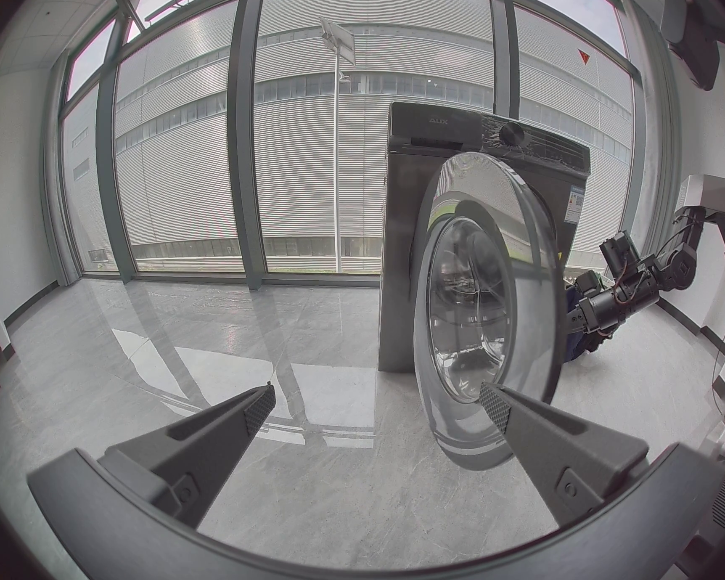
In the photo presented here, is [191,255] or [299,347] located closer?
[299,347]

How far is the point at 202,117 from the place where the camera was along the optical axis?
0.957 metres

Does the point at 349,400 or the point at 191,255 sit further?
the point at 191,255

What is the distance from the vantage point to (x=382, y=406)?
674mm

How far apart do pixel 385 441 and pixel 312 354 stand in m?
0.455

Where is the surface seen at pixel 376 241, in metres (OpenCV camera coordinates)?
(0.087, -0.300, 1.339)

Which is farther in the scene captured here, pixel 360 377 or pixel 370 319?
pixel 370 319

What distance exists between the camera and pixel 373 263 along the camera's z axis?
141.3 cm

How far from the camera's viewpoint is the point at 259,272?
1371 mm

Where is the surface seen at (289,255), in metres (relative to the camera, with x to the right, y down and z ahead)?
(-0.485, -0.223, 1.416)

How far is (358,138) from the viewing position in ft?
3.434

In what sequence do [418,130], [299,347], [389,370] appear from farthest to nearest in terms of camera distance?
1. [299,347]
2. [389,370]
3. [418,130]

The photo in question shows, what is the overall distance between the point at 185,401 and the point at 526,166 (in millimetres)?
1286

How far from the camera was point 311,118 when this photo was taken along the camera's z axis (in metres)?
1.000

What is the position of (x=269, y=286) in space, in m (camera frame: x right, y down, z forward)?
(-0.625, -0.021, 1.412)

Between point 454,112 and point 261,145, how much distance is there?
1162mm

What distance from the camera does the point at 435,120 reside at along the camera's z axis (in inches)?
15.38

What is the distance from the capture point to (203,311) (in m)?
1.135

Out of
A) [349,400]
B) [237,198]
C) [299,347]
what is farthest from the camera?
[237,198]

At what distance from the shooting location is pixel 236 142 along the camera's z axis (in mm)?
929

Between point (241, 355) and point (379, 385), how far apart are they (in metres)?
0.587

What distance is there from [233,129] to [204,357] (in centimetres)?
114.7

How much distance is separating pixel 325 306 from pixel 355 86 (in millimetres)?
1240
